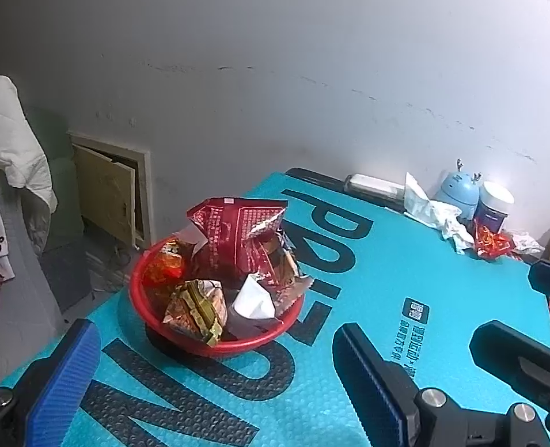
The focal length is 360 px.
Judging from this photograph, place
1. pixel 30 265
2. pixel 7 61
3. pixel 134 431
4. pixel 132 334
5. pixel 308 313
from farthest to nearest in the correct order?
pixel 7 61 → pixel 30 265 → pixel 308 313 → pixel 132 334 → pixel 134 431

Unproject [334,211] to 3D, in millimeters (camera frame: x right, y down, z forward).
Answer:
(105, -21, 622)

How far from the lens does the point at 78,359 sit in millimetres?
86

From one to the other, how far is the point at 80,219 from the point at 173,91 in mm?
624

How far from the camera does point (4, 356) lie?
528 millimetres

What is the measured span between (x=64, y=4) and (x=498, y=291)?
1355mm

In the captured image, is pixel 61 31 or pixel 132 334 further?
pixel 61 31

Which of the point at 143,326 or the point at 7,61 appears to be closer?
the point at 143,326

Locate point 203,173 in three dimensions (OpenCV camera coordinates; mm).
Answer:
(-190, -133, 924)

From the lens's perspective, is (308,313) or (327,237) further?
(327,237)

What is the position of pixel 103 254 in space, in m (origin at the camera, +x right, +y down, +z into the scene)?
(-0.678, 0.123, 1.287)

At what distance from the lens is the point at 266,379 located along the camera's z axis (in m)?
0.329

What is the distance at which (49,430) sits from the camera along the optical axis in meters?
0.063

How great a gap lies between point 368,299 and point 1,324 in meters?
0.721

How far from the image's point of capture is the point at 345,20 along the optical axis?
0.607 metres

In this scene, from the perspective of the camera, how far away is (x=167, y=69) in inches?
32.14

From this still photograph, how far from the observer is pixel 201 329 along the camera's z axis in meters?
0.266

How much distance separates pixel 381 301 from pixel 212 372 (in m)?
0.240

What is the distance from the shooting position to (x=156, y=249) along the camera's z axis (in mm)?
382

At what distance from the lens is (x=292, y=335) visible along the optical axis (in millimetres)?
381

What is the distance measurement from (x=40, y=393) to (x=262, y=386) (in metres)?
0.285

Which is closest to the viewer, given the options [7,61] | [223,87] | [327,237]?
[327,237]

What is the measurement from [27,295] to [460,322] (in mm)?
787
